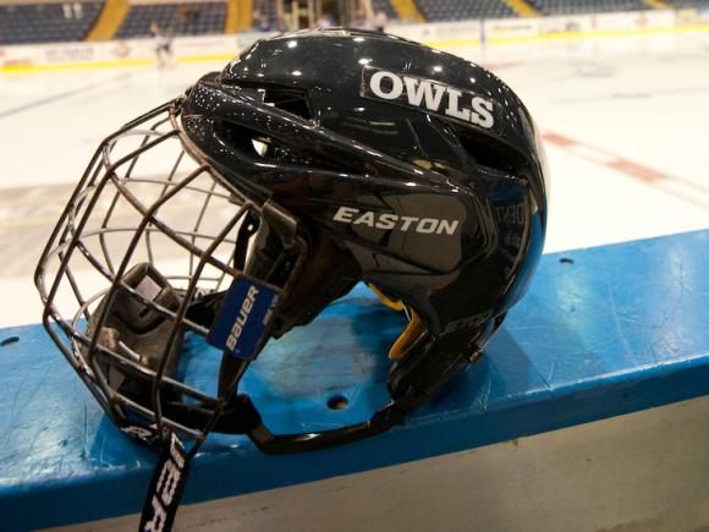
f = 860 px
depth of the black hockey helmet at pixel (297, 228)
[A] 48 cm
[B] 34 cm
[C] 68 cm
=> [A] 48 cm
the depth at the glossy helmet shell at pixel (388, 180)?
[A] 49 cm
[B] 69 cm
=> [A] 49 cm
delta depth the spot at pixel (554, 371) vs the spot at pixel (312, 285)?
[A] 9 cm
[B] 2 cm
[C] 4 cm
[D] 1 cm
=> [A] 9 cm
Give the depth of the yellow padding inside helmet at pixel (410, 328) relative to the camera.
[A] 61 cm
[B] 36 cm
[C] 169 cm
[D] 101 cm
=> [A] 61 cm
